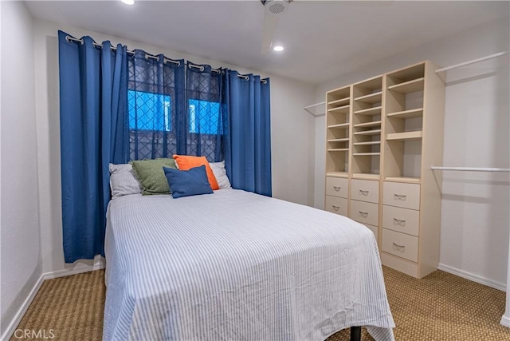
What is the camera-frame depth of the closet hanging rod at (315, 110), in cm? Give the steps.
Edges: (303, 109), (325, 103)
Physical size parallel to the image plane ≈ 35.5 cm
Apparent size = √((325 - 303)² + (109 - 103)²) = 23 px
Focal length ≈ 240 px
Distance = focal length · physical size / apparent size = 240 · 35.5 / 23 = 370.4 cm
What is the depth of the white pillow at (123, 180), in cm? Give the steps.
Edges: (125, 163), (125, 195)
Physical size parallel to the image plane ≈ 29.2 cm
Apparent size = 195 - 163 = 32 px
Distance = focal length · physical size / apparent size = 240 · 29.2 / 32 = 219.0 cm
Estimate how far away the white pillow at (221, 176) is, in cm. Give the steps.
Edges: (216, 162), (224, 188)
Physical size parallel to the image plane ≈ 30.8 cm
Apparent size = √((224 - 216)² + (188 - 162)²) = 27 px
Distance = focal length · physical size / apparent size = 240 · 30.8 / 27 = 273.8 cm
